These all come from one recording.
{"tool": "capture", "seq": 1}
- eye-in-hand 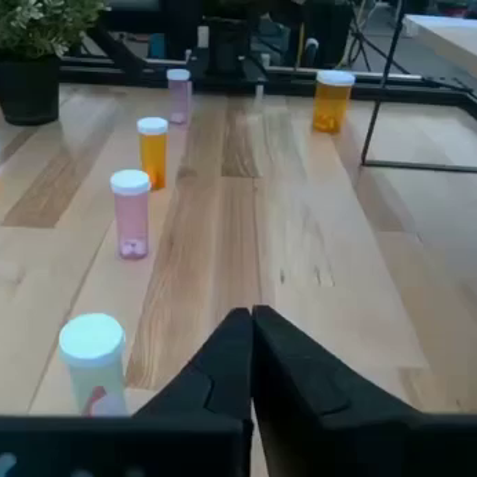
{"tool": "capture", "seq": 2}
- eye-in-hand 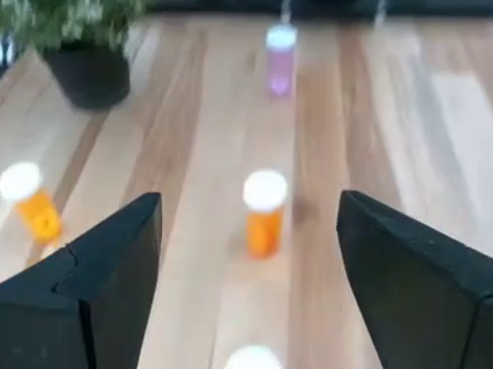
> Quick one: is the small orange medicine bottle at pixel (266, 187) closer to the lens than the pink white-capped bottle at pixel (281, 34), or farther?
closer
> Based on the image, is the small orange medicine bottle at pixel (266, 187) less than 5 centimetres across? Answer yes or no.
yes
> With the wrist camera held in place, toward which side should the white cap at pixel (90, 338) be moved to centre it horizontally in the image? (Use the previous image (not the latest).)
right
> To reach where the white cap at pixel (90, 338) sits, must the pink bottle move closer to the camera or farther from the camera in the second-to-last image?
closer
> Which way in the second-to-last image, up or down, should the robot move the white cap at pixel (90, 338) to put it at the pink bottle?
up
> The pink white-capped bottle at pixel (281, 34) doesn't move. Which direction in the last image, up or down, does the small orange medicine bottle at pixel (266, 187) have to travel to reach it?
up
